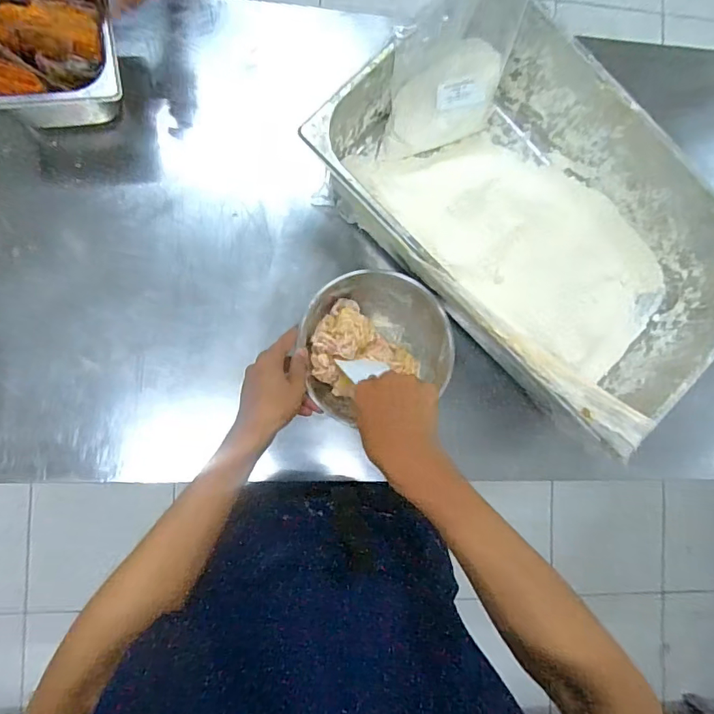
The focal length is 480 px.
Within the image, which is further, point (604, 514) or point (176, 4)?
point (604, 514)

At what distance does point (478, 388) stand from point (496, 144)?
35.6 cm

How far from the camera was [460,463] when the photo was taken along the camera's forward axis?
69.2cm

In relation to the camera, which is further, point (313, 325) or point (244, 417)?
point (313, 325)

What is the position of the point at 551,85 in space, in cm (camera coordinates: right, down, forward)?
(25.4, -35.5, 64.0)

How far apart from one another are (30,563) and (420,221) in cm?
166.2

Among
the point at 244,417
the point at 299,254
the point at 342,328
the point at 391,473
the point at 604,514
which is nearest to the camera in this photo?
the point at 391,473

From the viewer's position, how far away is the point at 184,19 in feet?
2.125

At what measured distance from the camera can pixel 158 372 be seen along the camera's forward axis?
629 millimetres

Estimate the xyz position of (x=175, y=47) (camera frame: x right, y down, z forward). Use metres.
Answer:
(-0.250, -0.422, 0.660)

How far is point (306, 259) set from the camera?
0.667 metres

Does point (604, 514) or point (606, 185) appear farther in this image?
point (604, 514)

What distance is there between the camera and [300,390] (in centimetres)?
52.2

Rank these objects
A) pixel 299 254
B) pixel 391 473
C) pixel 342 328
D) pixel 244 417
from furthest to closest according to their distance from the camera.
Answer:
pixel 299 254 > pixel 342 328 > pixel 244 417 > pixel 391 473

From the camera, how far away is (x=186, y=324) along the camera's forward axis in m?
0.635

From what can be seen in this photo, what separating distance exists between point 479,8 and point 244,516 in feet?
2.081

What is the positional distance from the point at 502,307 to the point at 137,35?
609 mm

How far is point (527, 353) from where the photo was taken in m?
0.549

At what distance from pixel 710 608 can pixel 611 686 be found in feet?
5.834

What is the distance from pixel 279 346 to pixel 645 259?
56.5cm

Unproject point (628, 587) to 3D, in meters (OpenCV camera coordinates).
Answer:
(0.974, 0.833, 1.713)

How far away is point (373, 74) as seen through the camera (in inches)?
21.54

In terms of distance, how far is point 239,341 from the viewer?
64.4 cm
